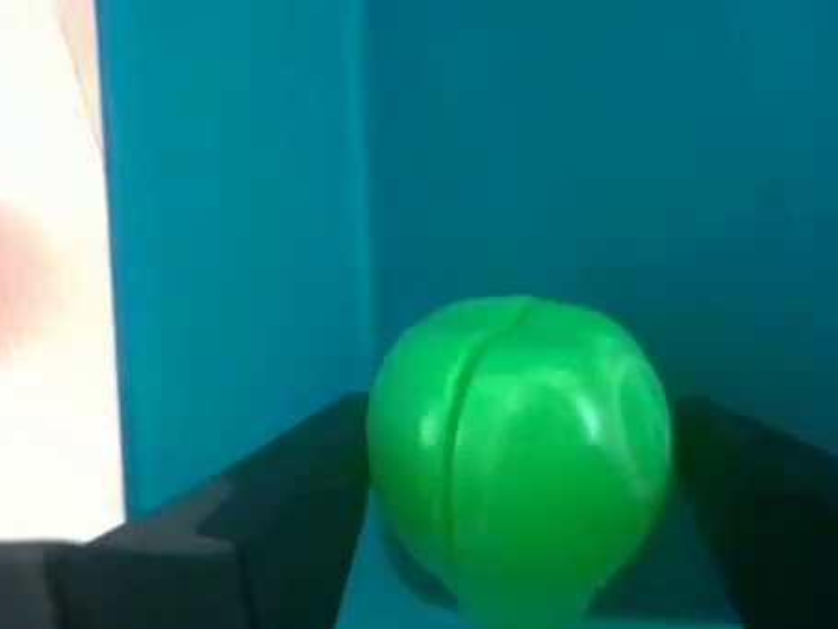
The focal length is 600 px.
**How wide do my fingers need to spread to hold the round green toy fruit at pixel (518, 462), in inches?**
1.9 inches

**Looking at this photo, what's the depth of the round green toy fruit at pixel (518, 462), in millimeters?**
84 millimeters

